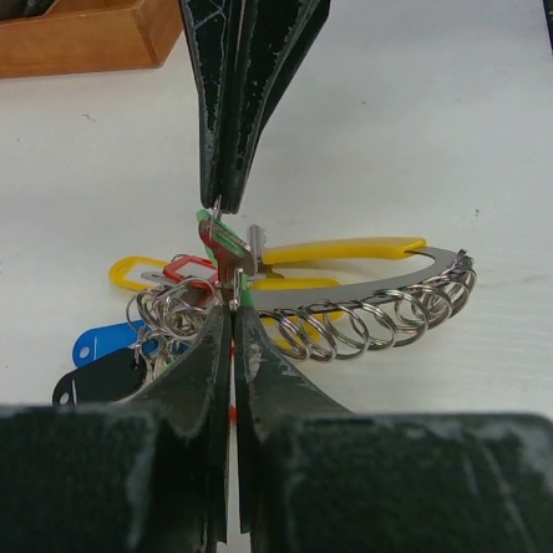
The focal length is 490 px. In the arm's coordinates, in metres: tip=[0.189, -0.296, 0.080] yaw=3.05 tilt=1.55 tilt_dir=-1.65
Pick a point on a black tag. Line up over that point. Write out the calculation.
Black tag: at (107, 379)
Spot straight below the gripper: (281, 399)
Offset right in the image ≈ -0.077 m
Offset up in the image ≈ 0.013 m
Image right, in the arm's axes = (cos(yaw), sin(yaw)) = (cos(3.05), sin(3.05)) = (-0.996, 0.091)
Image up, in the arm's axes = (-sin(yaw), cos(yaw)) = (-0.091, -0.996)
Move = offset right × image right + offset up × image up = -0.077 × (-0.996, 0.091) + 0.013 × (-0.091, -0.996) = (0.076, -0.020) m
Target = tip + move = (0.189, -0.296) + (0.076, -0.020) = (0.265, -0.316) m
Length of the move = √(0.076² + (-0.020)²) = 0.079 m
Lined up before moving (within 0.02 m)? 0.079 ≥ 0.02, so no
